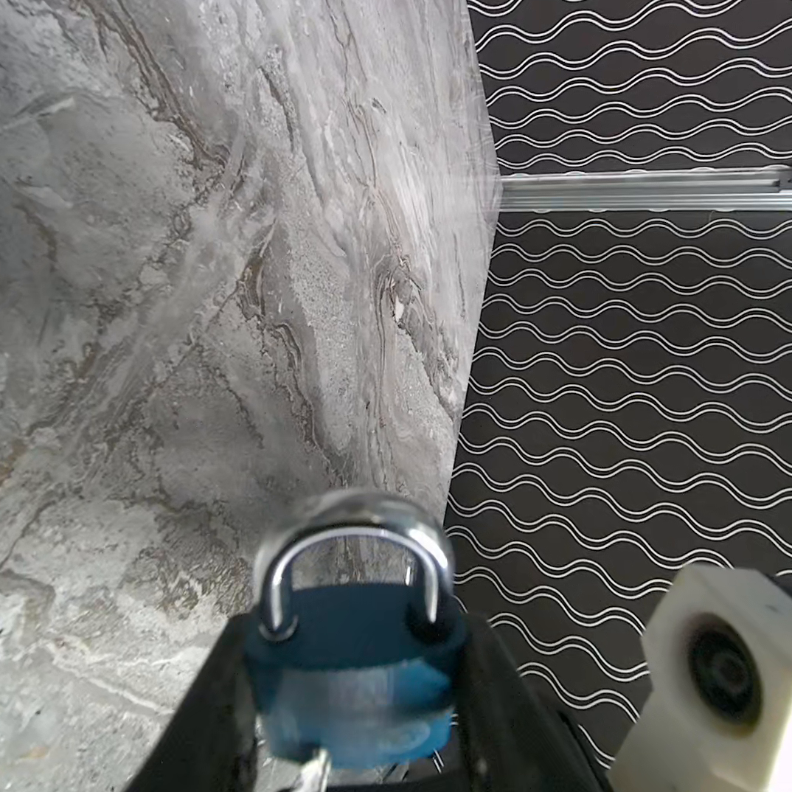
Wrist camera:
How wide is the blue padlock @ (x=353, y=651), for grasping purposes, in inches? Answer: 1.4in
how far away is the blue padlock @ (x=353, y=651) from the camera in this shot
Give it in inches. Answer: 3.1in
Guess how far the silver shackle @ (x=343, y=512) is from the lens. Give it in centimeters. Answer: 7.4cm
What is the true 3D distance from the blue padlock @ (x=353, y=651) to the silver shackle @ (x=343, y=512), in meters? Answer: 0.023m
